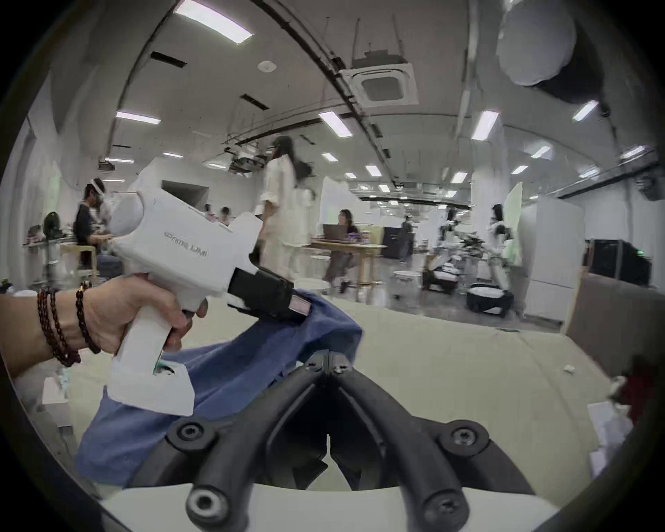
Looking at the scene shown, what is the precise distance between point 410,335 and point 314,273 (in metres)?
2.56

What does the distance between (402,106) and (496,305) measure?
577.5 centimetres

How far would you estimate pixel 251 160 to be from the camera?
6.37 meters

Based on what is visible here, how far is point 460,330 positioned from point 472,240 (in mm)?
2057

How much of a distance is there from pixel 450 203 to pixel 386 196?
2.72m

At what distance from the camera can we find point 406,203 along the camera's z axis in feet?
24.56

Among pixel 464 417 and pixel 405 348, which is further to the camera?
pixel 405 348

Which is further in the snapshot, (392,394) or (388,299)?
(388,299)

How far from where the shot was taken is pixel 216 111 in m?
4.48

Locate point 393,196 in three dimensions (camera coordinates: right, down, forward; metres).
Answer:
(2.555, -2.923, 7.758)

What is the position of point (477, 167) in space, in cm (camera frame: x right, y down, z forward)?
(415.8, -283.6, 420.4)

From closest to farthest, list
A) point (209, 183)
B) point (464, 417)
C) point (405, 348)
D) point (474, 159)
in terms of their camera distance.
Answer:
point (464, 417), point (405, 348), point (474, 159), point (209, 183)

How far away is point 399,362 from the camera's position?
509 millimetres

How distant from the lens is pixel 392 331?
712 millimetres

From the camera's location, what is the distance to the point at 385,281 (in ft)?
13.06

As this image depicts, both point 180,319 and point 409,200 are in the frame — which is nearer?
point 180,319

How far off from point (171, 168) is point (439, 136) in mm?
9110

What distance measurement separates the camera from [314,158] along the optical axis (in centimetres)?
727.2

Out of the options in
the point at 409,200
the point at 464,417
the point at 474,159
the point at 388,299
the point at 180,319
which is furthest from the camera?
the point at 409,200

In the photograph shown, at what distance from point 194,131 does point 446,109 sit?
8.69 metres

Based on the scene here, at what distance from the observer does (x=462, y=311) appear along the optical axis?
2.29 m

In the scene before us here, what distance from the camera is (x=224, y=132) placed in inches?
231.04

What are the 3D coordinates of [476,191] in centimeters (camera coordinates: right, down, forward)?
(406.3, -213.0, 437.3)
